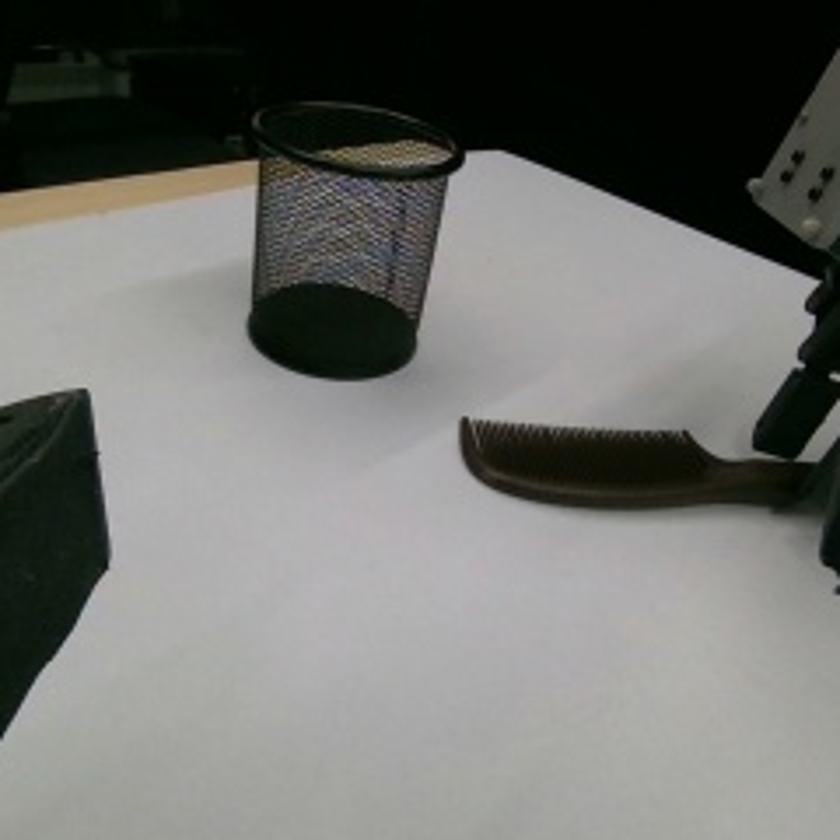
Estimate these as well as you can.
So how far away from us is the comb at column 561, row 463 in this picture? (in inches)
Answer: 12.4 in
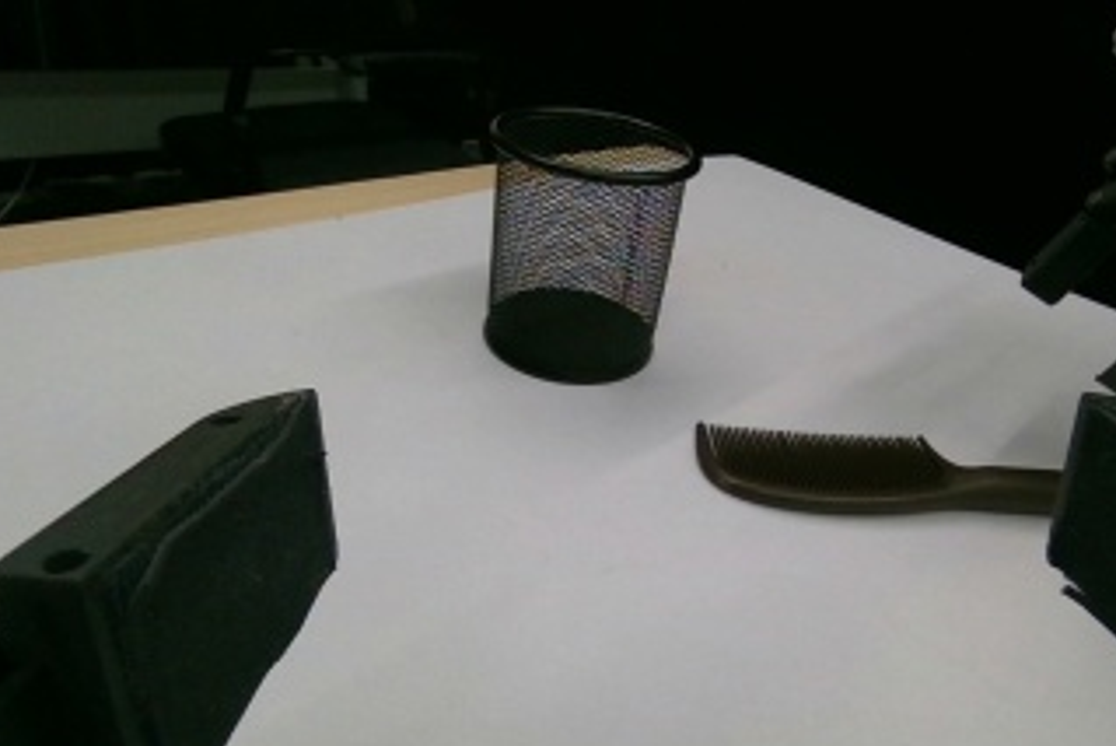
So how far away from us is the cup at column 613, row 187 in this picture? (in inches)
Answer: 11.6 in
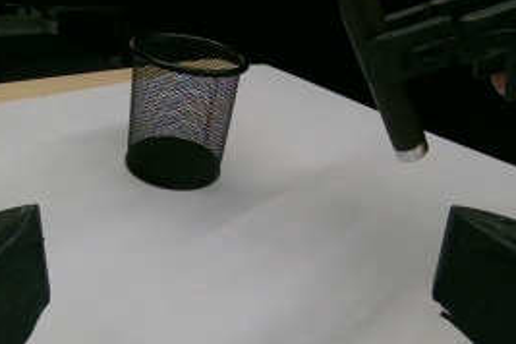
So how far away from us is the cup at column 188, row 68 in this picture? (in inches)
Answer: 11.1 in
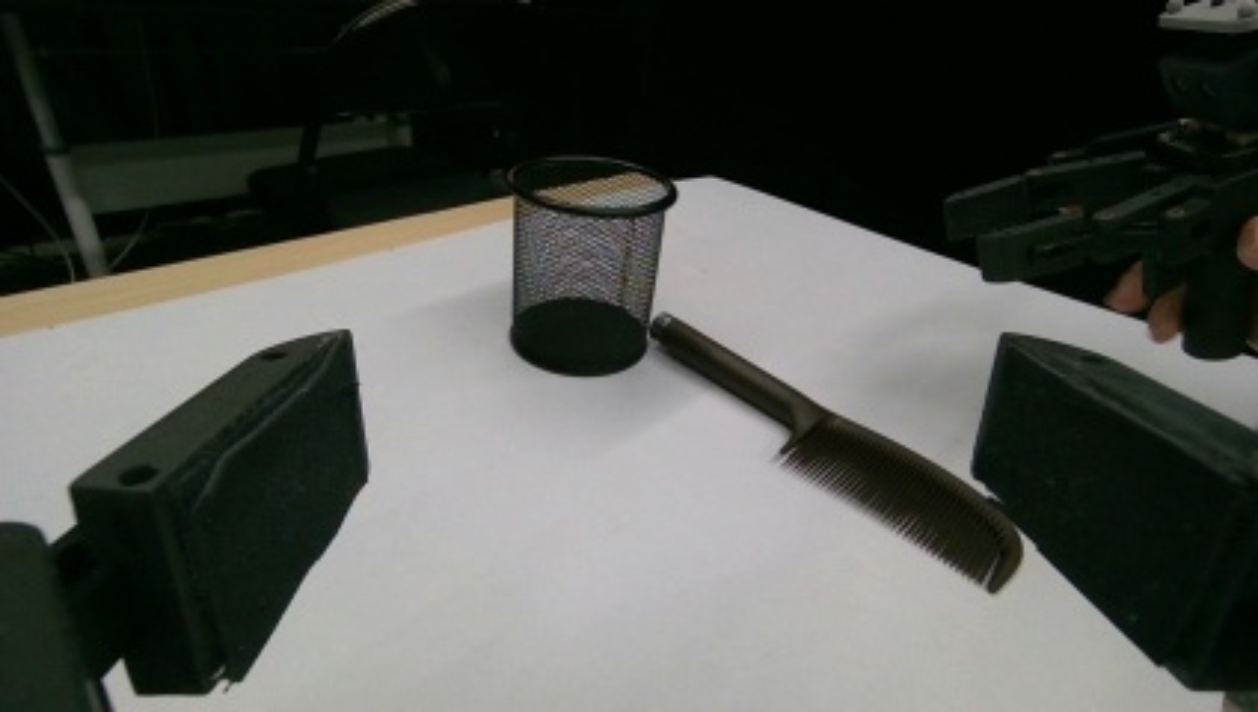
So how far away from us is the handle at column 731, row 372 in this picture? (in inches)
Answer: 14.0 in
